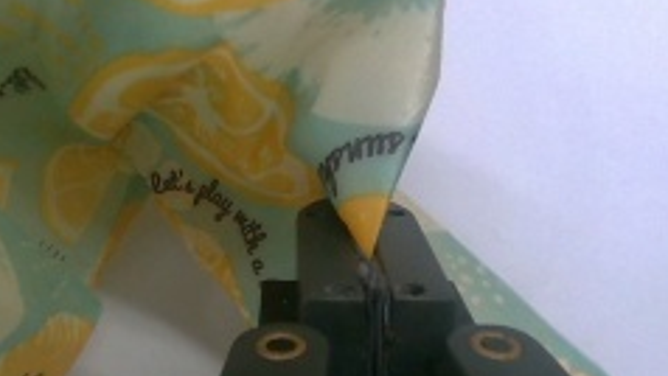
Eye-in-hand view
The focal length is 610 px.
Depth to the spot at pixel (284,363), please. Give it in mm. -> 67 mm
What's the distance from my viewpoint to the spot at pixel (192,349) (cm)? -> 16.6 cm
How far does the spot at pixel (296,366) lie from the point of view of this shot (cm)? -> 6.7 cm
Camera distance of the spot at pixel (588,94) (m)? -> 0.208 m
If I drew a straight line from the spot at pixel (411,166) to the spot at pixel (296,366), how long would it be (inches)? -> 5.2 in
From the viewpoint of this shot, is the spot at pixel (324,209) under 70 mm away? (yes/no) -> no
